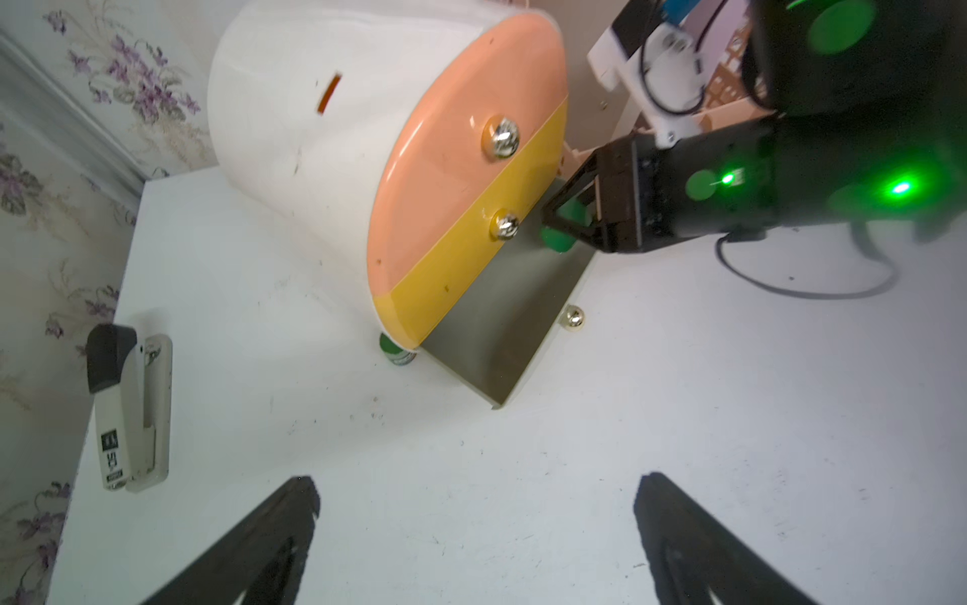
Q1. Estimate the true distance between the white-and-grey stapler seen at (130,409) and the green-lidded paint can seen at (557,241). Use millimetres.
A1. approx. 418mm

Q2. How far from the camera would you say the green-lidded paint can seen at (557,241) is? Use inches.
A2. approx. 11.3in

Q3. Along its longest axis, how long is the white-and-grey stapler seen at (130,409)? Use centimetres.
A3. approx. 14.5cm

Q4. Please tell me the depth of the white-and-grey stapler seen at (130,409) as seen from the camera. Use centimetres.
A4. approx. 31.7cm

